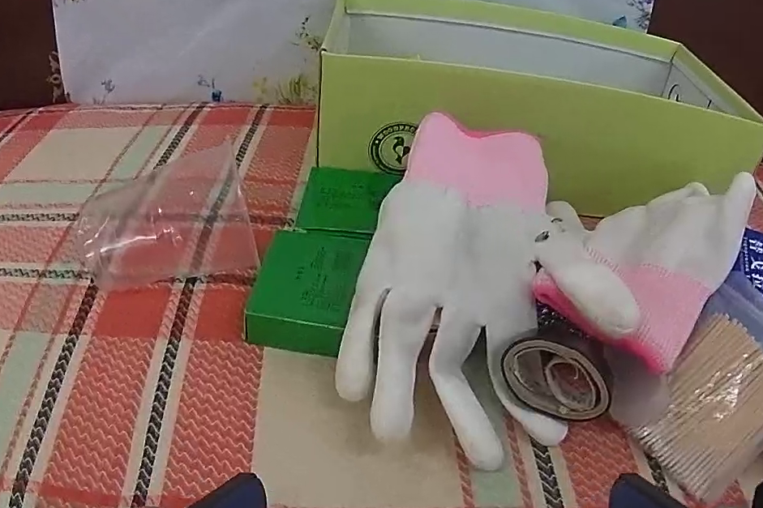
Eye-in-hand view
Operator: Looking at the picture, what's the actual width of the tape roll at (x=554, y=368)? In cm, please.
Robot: about 4.3 cm
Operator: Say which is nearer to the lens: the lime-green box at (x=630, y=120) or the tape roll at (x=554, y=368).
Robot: the tape roll
